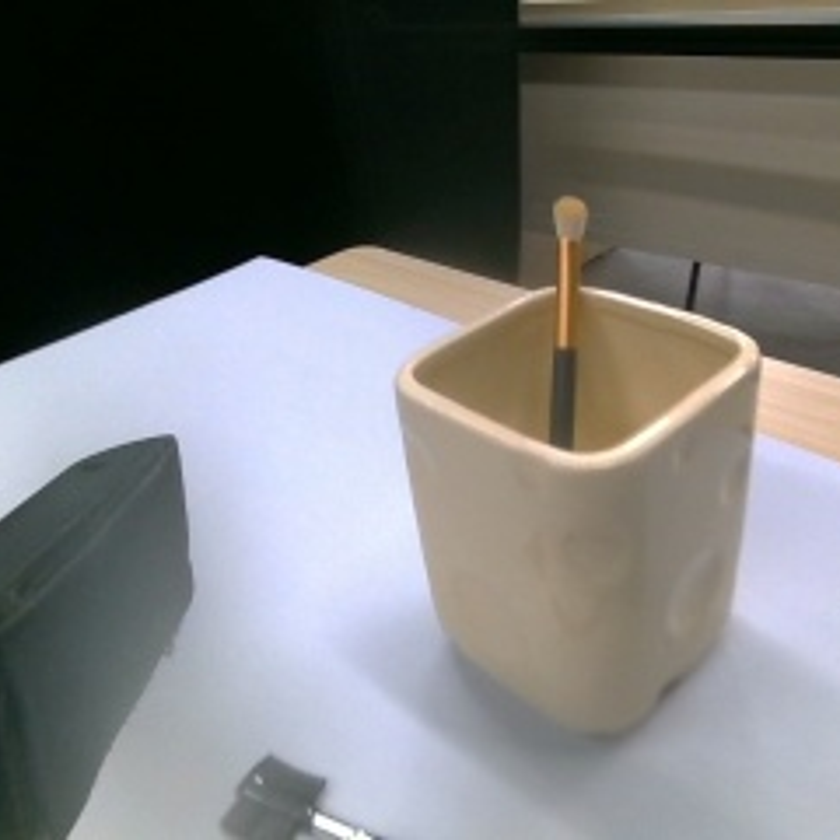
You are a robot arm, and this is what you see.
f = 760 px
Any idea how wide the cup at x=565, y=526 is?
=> 97 mm.
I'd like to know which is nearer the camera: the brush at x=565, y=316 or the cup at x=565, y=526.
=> The cup.
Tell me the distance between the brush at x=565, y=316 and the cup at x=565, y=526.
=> 82 mm.
